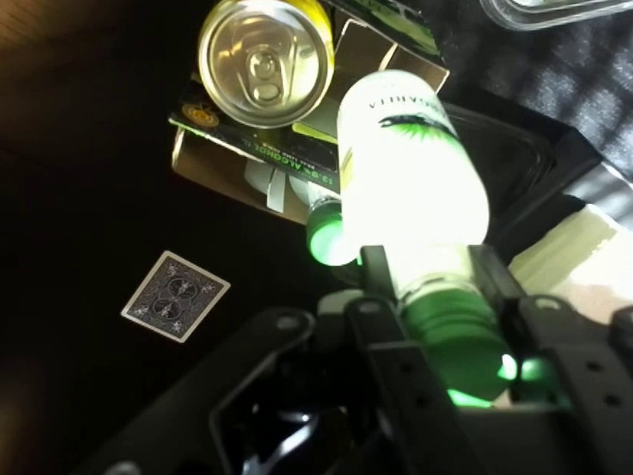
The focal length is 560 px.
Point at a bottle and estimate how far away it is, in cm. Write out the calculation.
Position in the image: (412, 188)
Edge pixels: (353, 246), (487, 228)
Size in the image = √((487 - 353)² + (246 - 228)²) = 135 px
Real size ≈ 4.3 cm
Distance = focal length × real size / size in the image = 560 × 4.3 / 135 = 17.8 cm
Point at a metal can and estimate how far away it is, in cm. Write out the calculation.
Position in the image: (265, 58)
Edge pixels: (198, 52), (333, 52)
Size in the image = 333 - 198 = 135 px
Real size ≈ 5.4 cm
Distance = focal length × real size / size in the image = 560 × 5.4 / 135 = 22.4 cm
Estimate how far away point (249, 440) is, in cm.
10.2
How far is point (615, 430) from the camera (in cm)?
8.0
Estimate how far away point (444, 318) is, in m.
0.135
